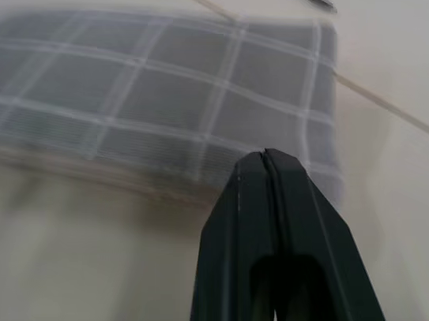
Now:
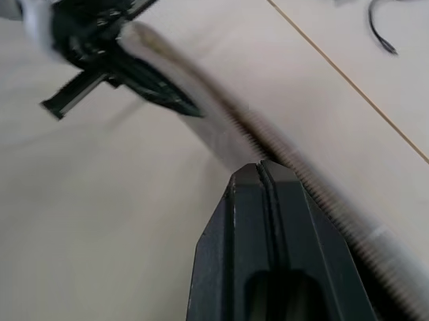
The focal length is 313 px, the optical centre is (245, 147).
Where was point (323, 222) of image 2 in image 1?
on the gripper
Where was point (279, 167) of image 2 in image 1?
on the gripper
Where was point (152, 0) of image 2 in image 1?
out of view
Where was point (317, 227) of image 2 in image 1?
on the gripper
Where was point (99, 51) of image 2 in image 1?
out of view
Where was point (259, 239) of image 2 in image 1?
on the gripper
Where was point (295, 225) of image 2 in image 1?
on the gripper
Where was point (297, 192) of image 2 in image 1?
on the gripper
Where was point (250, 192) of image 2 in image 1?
on the gripper
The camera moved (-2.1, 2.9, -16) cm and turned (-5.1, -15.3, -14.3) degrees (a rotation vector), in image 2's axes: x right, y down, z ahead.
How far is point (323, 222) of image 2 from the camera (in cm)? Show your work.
Same point in image 1: it moves with the camera, so can't triangulate
Depth by eye: about 6.8 cm
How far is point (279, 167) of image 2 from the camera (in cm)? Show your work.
Same point in image 1: it moves with the camera, so can't triangulate
Depth by eye: about 8.5 cm
